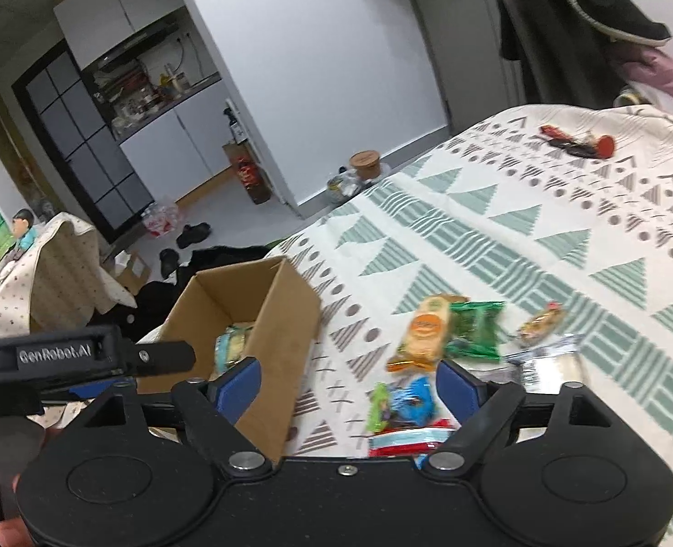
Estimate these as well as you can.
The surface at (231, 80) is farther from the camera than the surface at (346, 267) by 0.7 m.
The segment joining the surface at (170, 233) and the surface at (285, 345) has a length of 2.1 m.
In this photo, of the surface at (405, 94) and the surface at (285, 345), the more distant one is the surface at (405, 94).
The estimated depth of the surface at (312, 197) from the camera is 1.5 m.
